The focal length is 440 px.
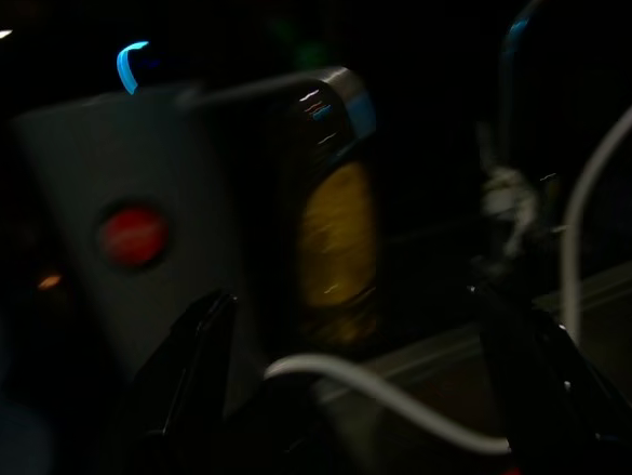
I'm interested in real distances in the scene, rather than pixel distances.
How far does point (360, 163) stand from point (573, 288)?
0.867ft

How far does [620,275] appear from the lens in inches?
19.24

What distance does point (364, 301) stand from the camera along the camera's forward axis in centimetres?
42.4

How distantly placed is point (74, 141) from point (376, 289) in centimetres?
28.6

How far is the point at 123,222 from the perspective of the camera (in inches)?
10.09

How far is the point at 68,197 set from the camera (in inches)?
9.85

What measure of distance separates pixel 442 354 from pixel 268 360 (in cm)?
16.3

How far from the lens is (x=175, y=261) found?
27.6 cm

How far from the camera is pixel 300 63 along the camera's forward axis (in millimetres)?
340

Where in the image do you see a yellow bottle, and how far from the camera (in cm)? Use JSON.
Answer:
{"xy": [333, 249], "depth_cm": 40.2}

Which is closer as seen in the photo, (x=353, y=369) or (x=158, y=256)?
(x=158, y=256)

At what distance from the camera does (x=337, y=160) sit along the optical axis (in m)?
0.373

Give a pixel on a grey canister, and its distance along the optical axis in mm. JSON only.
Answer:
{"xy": [138, 242], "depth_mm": 262}

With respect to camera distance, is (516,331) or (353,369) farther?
(353,369)

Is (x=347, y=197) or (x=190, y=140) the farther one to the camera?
(x=347, y=197)

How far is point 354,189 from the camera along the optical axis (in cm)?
38.9

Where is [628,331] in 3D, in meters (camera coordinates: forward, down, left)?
(0.489, 0.104, -0.345)

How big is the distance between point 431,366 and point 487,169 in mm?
215

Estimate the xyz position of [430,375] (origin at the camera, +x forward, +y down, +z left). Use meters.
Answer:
(0.403, 0.127, -0.105)
